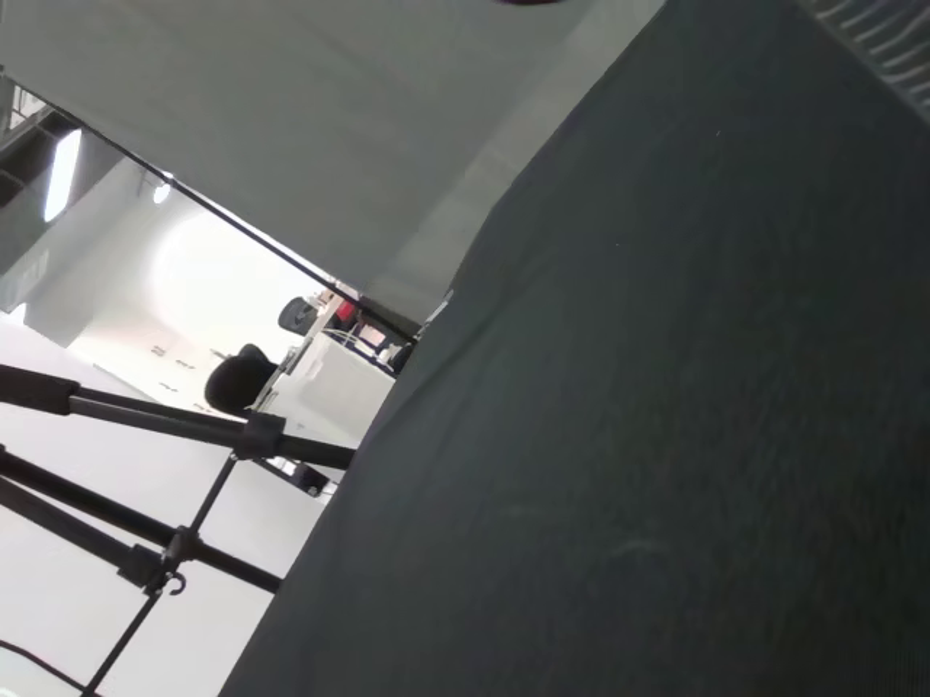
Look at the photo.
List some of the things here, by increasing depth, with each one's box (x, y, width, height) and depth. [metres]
1. black tripod: [0, 366, 355, 331], 0.762 m
2. white desk: [256, 330, 139, 119], 2.750 m
3. black office chair: [205, 344, 73, 74], 3.433 m
4. ceiling light: [44, 131, 37, 91], 6.840 m
5. black office chair: [278, 298, 40, 39], 7.085 m

